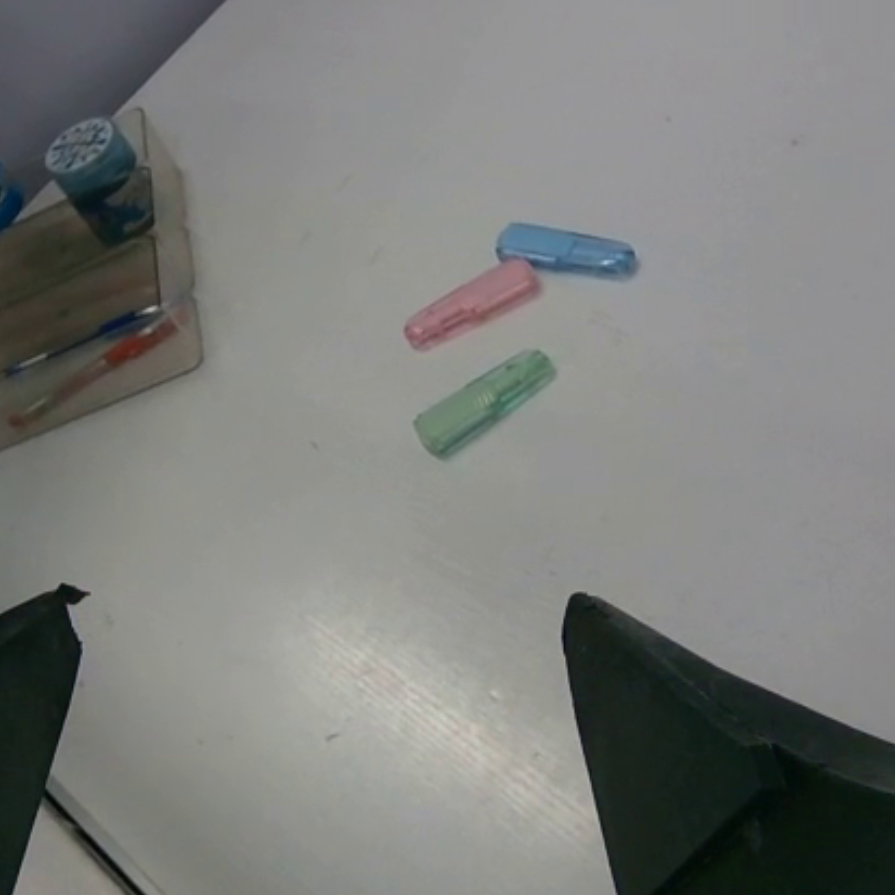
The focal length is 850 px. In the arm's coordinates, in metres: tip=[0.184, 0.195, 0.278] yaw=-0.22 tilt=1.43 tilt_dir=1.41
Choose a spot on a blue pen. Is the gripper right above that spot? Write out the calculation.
Blue pen: at (551, 250)
Where the gripper would land: (557, 856)
Offset right in the picture ≈ 0.038 m
Offset up in the picture ≈ 0.337 m
Picture right, in the arm's axes = (cos(yaw), sin(yaw)) = (cos(-0.22), sin(-0.22)) = (0.976, -0.218)
Picture up, in the arm's axes = (-sin(yaw), cos(yaw)) = (0.218, 0.976)
Move = offset right * picture right + offset up * picture up = 0.038 * (0.976, -0.218) + 0.337 * (0.218, 0.976) = (0.111, 0.321) m
New position = tip + move = (0.184, 0.195) + (0.111, 0.321) = (0.295, 0.516) m
Length of the move = sqrt(0.111^2 + 0.321^2) = 0.340 m
Lined up (within 0.02 m)? 0.340 >= 0.02, so no
